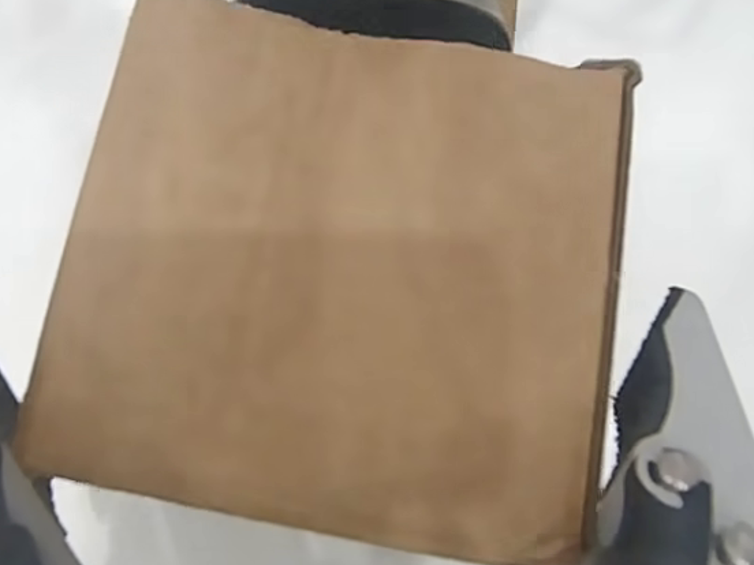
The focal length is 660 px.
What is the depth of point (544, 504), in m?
0.094
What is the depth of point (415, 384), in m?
0.094
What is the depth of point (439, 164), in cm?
9.8
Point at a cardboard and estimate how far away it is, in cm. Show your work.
Pixel: (335, 296)
Edge pixels: (295, 526), (381, 39)
Apparent size = √((381 − 295)² + (526 − 39)²) = 495 px
Physical size ≈ 7.4 cm
Depth = focal length × physical size / apparent size = 660 × 7.4 / 495 = 9.9 cm
